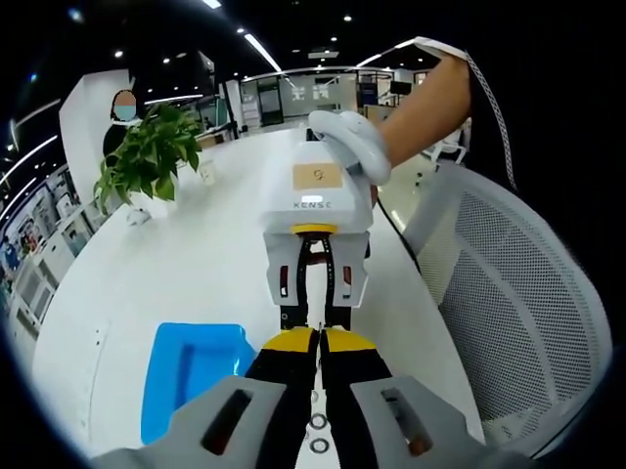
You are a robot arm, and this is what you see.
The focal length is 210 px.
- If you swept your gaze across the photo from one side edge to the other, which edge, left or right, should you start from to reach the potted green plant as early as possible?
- left
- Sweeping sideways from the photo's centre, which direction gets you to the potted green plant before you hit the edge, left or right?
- left
